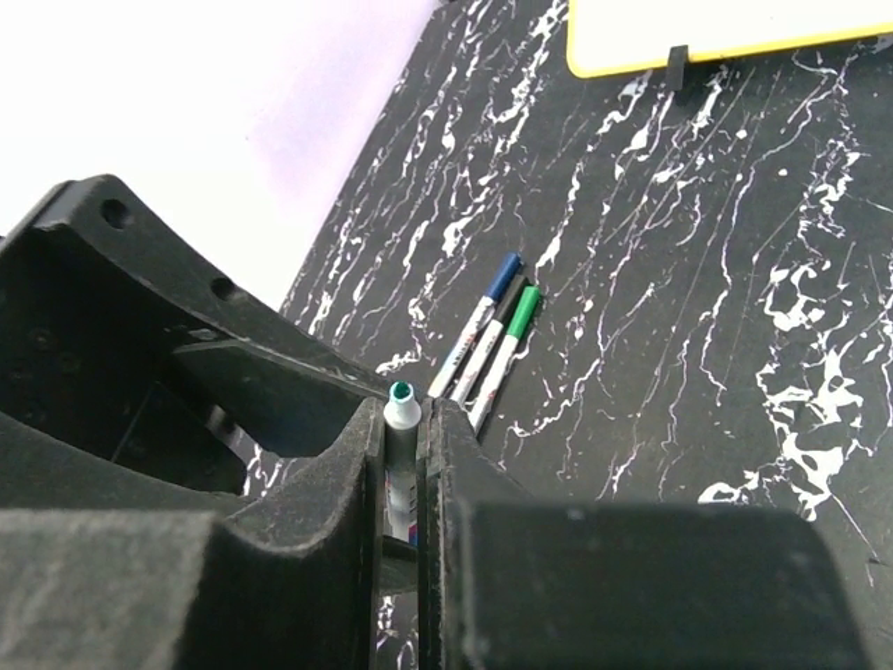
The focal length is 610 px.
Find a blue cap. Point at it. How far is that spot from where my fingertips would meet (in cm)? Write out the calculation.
Where the fingertips would meet: pixel (407, 411), depth: about 14.9 cm
Blue cap: pixel (512, 261), depth: about 49.2 cm
Ahead = object depth - fingertip depth = 49.2 - 14.9 = 34.3 cm
Right of the fingertips: about 6.6 cm
Down from the fingertips: about -8.2 cm
Distance = sqrt(ahead^2 + right^2 + down^2) = sqrt(34.3^2 + 6.6^2 + (-8.2)^2) = 35.9 cm
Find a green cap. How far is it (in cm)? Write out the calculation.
Pixel: (529, 300)
Edge pixels: (513, 335), (534, 287)
Size in pixels = sqrt((534 - 513)^2 + (335 - 287)^2) = 52 px
True size: about 4.1 cm
Distance = focal length * true size / size in pixels = 610 * 4.1 / 52 = 48.1 cm
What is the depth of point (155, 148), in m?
0.66
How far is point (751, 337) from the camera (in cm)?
34.4
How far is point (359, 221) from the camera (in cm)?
71.1
